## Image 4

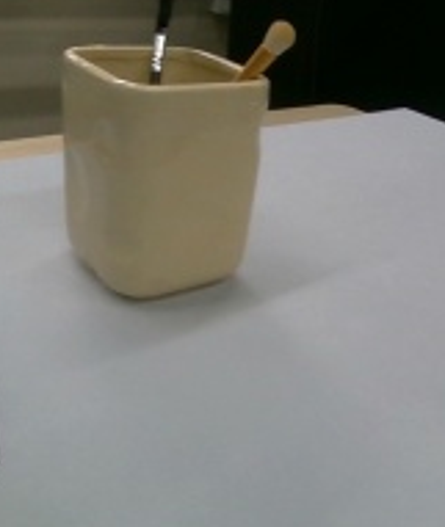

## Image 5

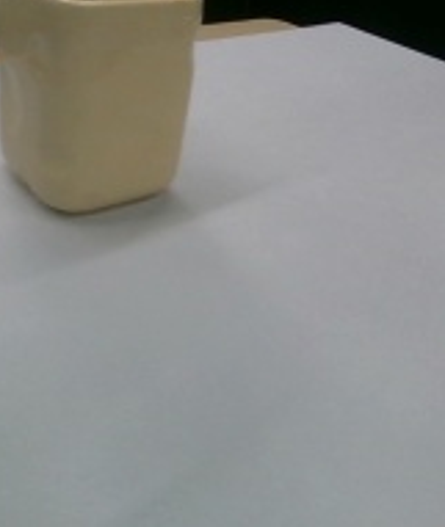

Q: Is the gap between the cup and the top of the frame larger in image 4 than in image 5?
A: Yes
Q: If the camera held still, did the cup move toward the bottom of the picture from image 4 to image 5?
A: No
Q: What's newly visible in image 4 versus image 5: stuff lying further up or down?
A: Up
